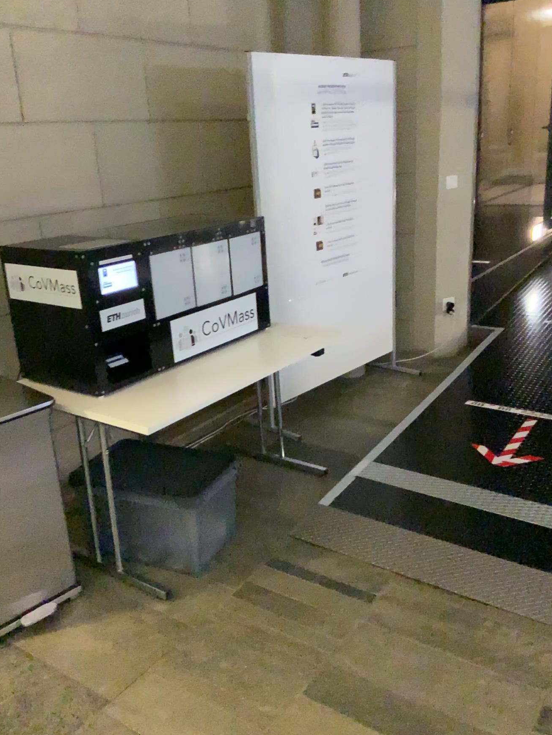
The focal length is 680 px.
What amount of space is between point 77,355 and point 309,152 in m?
1.84

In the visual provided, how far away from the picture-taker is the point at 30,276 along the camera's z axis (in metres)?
2.37

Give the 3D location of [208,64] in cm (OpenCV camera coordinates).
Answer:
(-39, -172, 378)

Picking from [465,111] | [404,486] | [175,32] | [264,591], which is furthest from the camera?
[465,111]

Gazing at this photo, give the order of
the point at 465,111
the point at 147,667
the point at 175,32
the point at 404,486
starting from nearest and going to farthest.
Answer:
the point at 147,667, the point at 404,486, the point at 175,32, the point at 465,111

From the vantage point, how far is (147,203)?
3.57m

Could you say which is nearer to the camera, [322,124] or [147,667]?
[147,667]

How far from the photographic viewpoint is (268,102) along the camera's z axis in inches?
131

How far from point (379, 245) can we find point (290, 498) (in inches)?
73.9

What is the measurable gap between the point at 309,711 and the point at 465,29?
3.99 meters

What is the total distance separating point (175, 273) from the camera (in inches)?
103

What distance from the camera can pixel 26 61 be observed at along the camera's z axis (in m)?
2.85

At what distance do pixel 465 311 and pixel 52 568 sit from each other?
11.1ft

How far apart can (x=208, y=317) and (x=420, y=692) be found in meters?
1.56

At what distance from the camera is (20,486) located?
7.38ft

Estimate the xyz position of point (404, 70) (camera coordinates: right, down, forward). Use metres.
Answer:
(0.81, -1.87, 4.21)

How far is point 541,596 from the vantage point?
2.30 m

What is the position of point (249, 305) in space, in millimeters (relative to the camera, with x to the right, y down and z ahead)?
(-119, -276, 2987)

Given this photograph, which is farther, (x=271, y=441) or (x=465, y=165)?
(x=465, y=165)

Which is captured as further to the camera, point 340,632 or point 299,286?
point 299,286

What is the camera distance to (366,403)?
160 inches

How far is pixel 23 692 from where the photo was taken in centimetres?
205

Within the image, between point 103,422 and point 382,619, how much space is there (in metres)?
1.13
